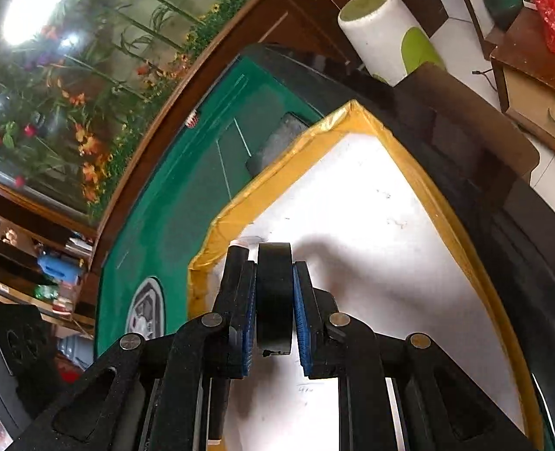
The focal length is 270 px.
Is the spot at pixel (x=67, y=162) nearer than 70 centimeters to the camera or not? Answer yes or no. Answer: no
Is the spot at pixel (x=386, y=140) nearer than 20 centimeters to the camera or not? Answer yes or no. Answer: yes
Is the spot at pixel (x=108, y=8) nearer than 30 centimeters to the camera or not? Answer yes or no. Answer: no
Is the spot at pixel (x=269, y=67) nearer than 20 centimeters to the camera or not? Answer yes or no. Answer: no
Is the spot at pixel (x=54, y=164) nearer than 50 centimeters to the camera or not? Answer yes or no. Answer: no
